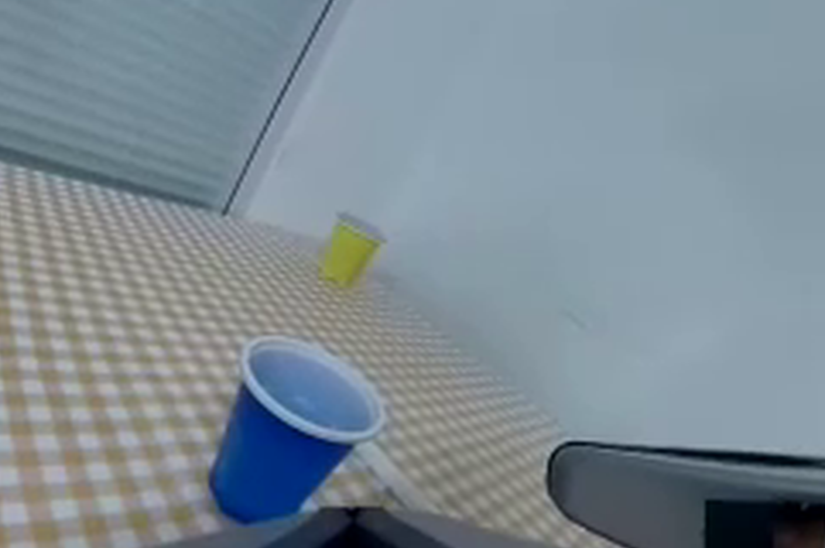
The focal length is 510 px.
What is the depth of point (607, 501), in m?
0.135
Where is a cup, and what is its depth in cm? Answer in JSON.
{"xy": [278, 436], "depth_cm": 21.1}
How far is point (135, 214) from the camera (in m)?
0.526
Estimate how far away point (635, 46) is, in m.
0.604
